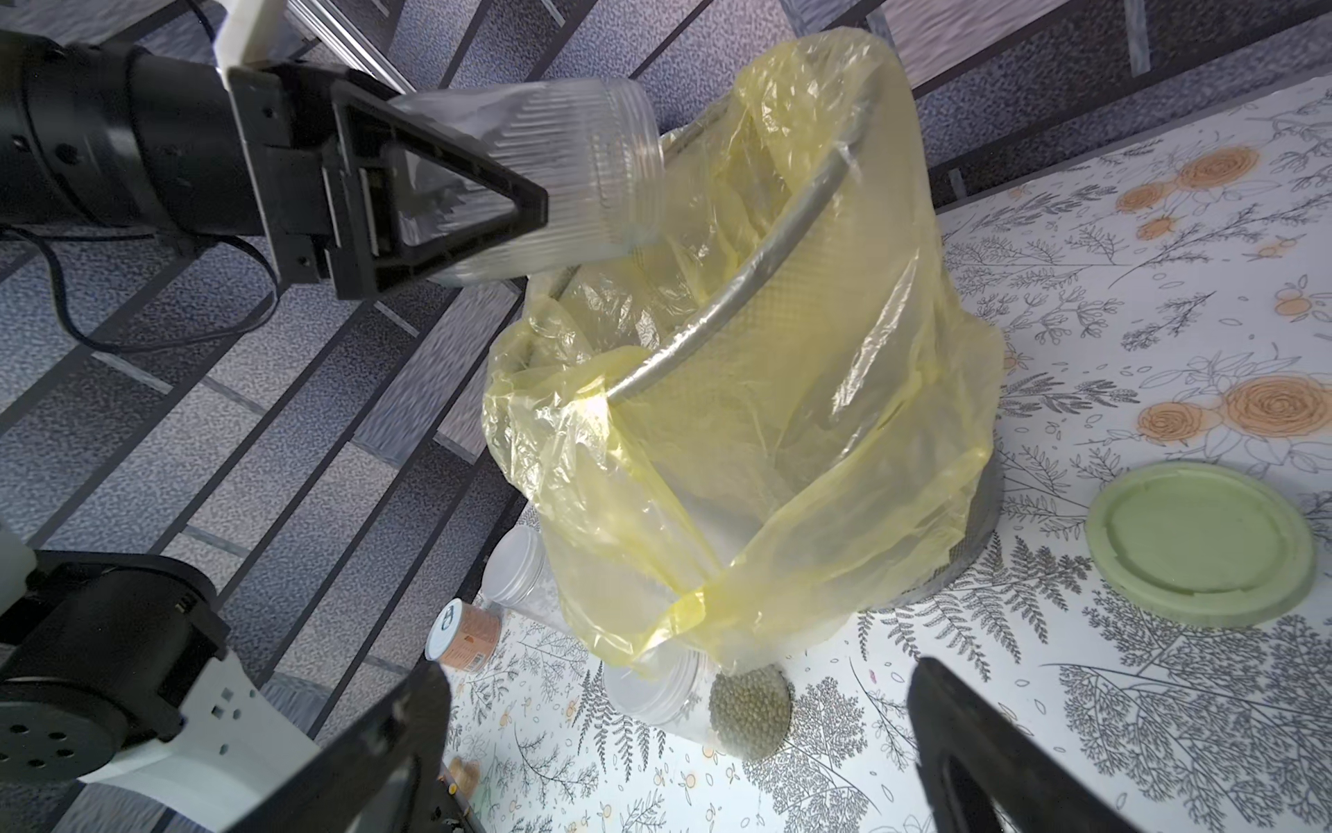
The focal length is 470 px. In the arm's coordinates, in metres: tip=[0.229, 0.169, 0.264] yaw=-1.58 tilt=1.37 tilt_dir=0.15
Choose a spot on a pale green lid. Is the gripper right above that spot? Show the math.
Pale green lid: pixel (1200, 542)
Going straight down, the gripper lands: below the picture
Error right in the picture ≈ 0.146 m
Error up in the picture ≈ 0.104 m
Picture right, in the arm's axes = (cos(yaw), sin(yaw)) = (cos(-1.58), sin(-1.58)) = (-0.009, -1.000)
Picture up, in the arm's axes = (-sin(yaw), cos(yaw)) = (1.000, -0.009)
Move = error right × picture right + error up × picture up = 0.146 × (-0.009, -1.000) + 0.104 × (1.000, -0.009) = (0.103, -0.147) m
Goal = tip + move = (0.229, 0.169) + (0.103, -0.147) = (0.332, 0.022) m
Length of the move = √(0.103² + (-0.147)²) = 0.179 m
Lined up (within 0.02 m)? 0.179 ≥ 0.02, so no
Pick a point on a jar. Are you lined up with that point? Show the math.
Jar: pixel (520, 588)
Going straight down, the gripper lands: below the picture
Error right in the picture ≈ -0.216 m
Error up in the picture ≈ 0.139 m
Picture right, in the arm's axes = (cos(yaw), sin(yaw)) = (cos(-1.58), sin(-1.58)) = (-0.009, -1.000)
Picture up, in the arm's axes = (-sin(yaw), cos(yaw)) = (1.000, -0.009)
Move = error right × picture right + error up × picture up = -0.216 × (-0.009, -1.000) + 0.139 × (1.000, -0.009) = (0.141, 0.215) m
Goal = tip + move = (0.229, 0.169) + (0.141, 0.215) = (0.370, 0.384) m
Length of the move = √(0.141² + 0.215²) = 0.257 m
Lined up (within 0.02 m)? 0.257 ≥ 0.02, so no
